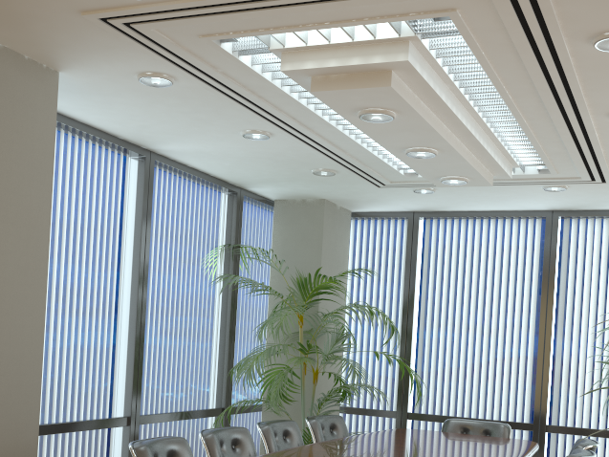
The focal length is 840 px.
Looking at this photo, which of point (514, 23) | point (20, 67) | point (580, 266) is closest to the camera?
point (514, 23)

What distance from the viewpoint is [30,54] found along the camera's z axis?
5.04 m

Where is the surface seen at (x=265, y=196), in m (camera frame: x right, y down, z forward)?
(-0.42, -0.33, 9.22)

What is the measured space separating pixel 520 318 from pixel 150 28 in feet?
19.4

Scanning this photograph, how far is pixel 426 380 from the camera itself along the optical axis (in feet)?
30.6

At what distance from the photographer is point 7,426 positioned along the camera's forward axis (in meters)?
4.79

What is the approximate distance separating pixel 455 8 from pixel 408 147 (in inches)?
75.9

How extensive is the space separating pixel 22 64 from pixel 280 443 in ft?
10.8

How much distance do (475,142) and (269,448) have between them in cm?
267

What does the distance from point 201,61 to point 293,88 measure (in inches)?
29.1

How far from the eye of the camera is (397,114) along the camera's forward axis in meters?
5.08

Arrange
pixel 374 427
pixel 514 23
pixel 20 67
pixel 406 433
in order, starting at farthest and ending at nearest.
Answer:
pixel 374 427, pixel 406 433, pixel 20 67, pixel 514 23

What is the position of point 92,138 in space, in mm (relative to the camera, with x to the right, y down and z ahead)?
(-1644, -687, 6721)

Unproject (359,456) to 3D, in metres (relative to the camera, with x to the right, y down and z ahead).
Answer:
(0.37, 1.52, 5.49)

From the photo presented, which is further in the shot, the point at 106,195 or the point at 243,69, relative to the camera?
the point at 106,195

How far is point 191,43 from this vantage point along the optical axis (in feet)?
15.3

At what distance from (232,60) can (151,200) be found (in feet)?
8.86

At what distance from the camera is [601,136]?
598cm

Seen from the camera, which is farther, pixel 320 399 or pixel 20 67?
pixel 320 399

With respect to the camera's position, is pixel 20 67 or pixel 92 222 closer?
pixel 20 67

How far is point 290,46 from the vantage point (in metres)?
4.64

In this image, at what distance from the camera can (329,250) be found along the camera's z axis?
30.3ft

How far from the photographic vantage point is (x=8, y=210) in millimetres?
4880
